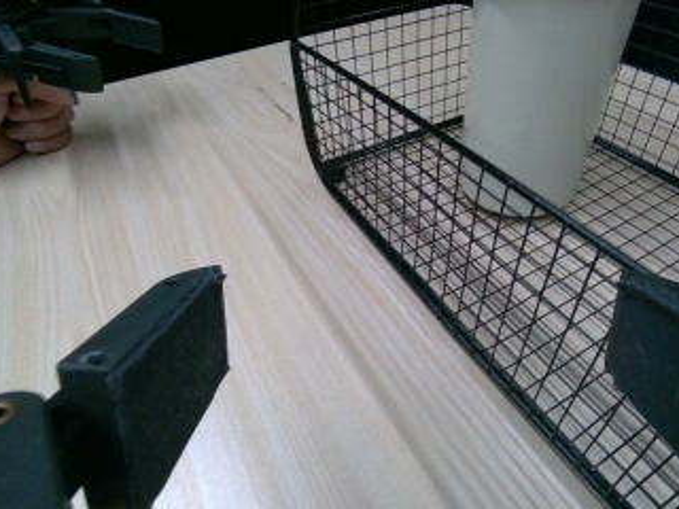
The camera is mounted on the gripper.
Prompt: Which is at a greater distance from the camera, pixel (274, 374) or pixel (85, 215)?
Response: pixel (85, 215)

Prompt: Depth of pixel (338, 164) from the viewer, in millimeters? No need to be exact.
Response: roughly 350 mm

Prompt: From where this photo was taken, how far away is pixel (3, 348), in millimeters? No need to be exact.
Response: roughly 260 mm

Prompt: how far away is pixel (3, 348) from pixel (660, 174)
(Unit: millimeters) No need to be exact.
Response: roughly 425 mm

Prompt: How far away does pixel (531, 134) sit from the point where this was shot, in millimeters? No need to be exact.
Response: roughly 243 mm

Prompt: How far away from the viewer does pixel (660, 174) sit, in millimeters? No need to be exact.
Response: roughly 309 mm

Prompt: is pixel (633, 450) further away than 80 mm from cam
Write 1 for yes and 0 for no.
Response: 1

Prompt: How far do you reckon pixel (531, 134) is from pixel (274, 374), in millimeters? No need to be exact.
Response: roughly 184 mm

